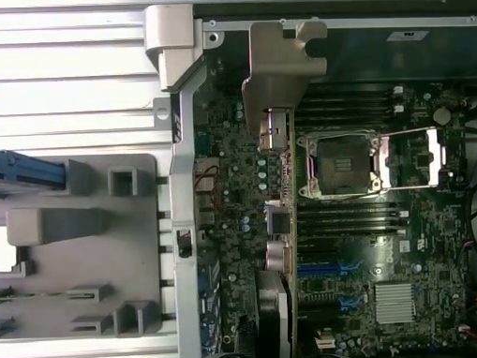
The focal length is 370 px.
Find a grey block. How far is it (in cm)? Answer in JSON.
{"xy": [31, 226], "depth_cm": 28.2}
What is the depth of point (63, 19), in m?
0.418
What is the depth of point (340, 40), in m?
0.293
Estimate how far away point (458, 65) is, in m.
0.370
